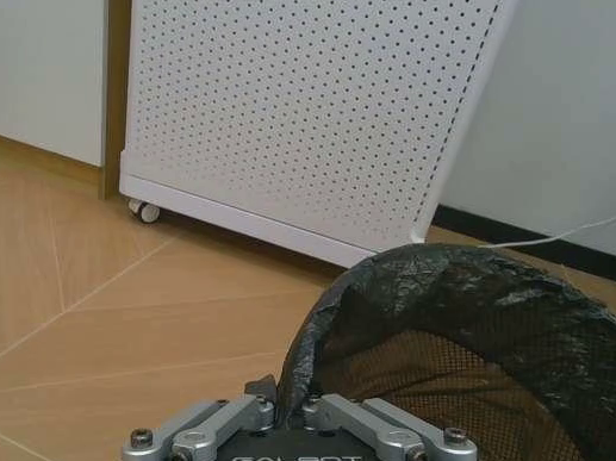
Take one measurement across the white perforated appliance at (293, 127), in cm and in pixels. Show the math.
Real span ~ 56.2 cm
Endpoints: (128, 127), (465, 127)
Span in the image = 465 - 128 = 337 px
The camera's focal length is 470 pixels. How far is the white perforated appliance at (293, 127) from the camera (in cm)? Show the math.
Distance = focal length * real span / span in the image = 470 * 56.2 / 337 = 78.4 cm
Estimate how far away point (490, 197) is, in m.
1.152
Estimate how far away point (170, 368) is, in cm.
58.7
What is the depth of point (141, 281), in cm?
74.5
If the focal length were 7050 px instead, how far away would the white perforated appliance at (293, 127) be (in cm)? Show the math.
Distance = focal length * real span / span in the image = 7050 * 56.2 / 337 = 1175.7 cm
